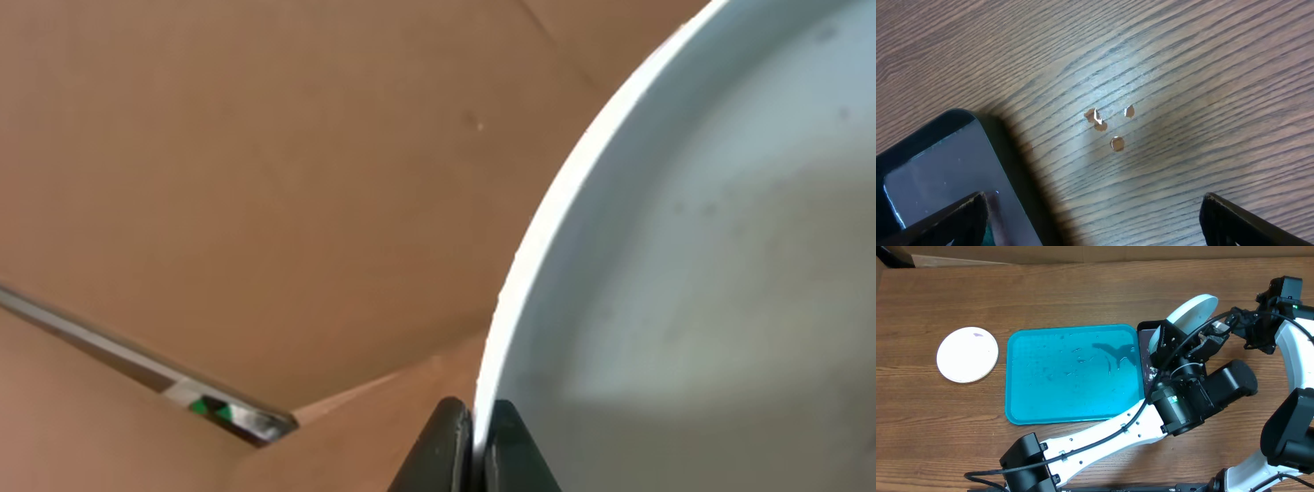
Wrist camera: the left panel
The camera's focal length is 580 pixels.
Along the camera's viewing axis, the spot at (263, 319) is 0.798 meters out.
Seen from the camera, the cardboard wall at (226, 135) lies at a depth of 0.561 meters.
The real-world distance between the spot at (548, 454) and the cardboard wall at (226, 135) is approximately 0.528 meters.
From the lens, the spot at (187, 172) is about 0.604 meters away.
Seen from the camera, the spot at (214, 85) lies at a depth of 0.519 meters.
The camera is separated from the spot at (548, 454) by 0.105 meters.
